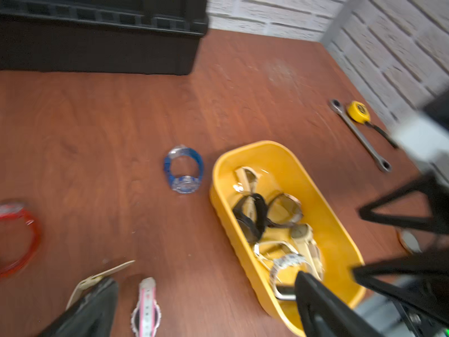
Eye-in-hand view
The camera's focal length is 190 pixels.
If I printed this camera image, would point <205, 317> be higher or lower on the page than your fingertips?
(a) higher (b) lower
(b) lower

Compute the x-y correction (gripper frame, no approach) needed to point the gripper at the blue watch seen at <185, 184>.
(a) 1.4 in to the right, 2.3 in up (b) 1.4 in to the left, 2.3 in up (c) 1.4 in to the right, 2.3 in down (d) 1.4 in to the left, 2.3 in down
(d) 1.4 in to the left, 2.3 in down

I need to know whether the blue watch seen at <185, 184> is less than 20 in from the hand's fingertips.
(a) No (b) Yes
(b) Yes

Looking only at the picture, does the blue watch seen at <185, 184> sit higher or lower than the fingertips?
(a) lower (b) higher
(b) higher

